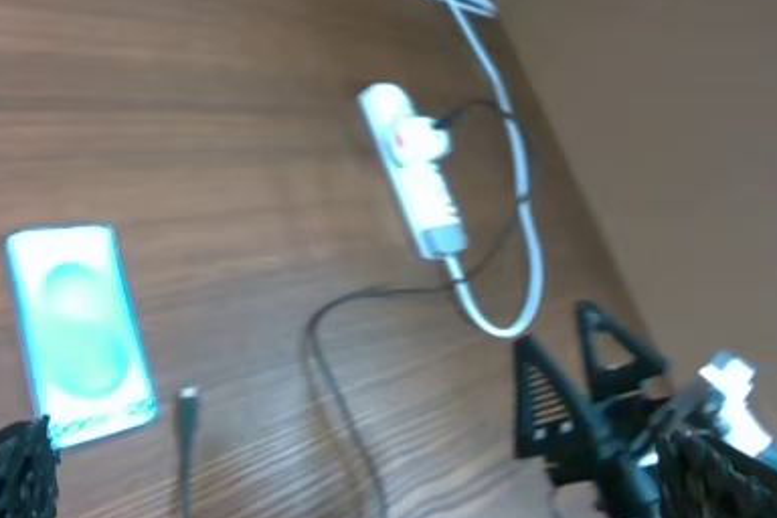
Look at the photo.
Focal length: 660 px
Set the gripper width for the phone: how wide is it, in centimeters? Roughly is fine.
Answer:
7 cm
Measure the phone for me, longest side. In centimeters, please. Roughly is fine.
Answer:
14 cm
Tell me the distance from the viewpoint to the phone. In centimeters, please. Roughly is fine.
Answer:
43 cm
